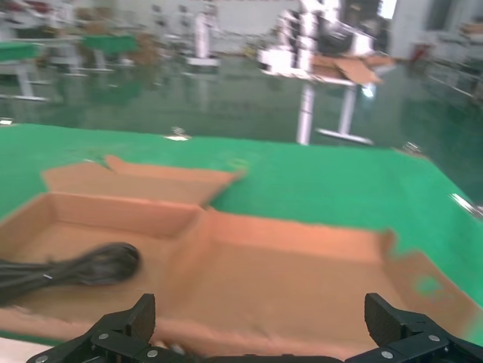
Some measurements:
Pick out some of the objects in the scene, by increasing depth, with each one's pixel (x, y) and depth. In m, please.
open cardboard box: [221, 283], 0.315 m
black cable bundle: [112, 263], 0.340 m
green-topped table: [355, 187], 0.554 m
silver metal clip: [179, 134], 0.809 m
white robot: [317, 27], 1.647 m
flattened brown cardboard: [355, 69], 1.649 m
open cardboard box: [357, 69], 1.652 m
green-topped table: [19, 54], 3.788 m
white robot: [205, 21], 4.842 m
green-topped table: [101, 45], 4.919 m

